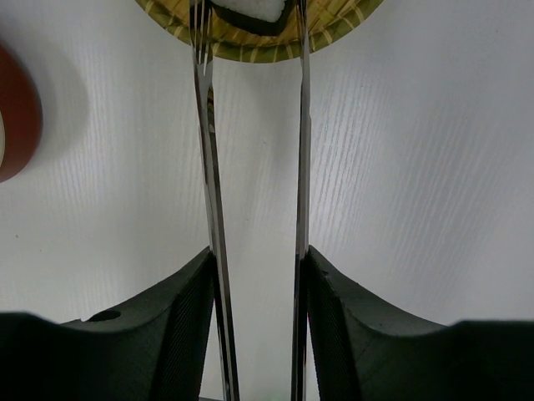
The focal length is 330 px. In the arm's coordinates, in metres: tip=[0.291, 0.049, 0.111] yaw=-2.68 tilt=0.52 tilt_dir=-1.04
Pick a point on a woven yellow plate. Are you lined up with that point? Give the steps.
Woven yellow plate: pixel (332, 18)
Going straight down, the gripper lands at: (266, 184)
Offset right in the image ≈ 0.038 m
Offset up in the image ≈ 0.105 m
Image right, in the arm's axes = (cos(yaw), sin(yaw)) = (cos(-2.68), sin(-2.68)) = (-0.895, -0.445)
Image up, in the arm's axes = (-sin(yaw), cos(yaw)) = (0.445, -0.895)
Move = offset right · image right + offset up · image up = 0.038 · (-0.895, -0.445) + 0.105 · (0.445, -0.895) = (0.013, -0.111) m
New position = tip + move = (0.291, 0.049) + (0.013, -0.111) = (0.304, -0.062) m
Length of the move = √(0.013² + (-0.111)²) = 0.112 m
Lined up (within 0.02 m)? 0.112 ≥ 0.02, so no
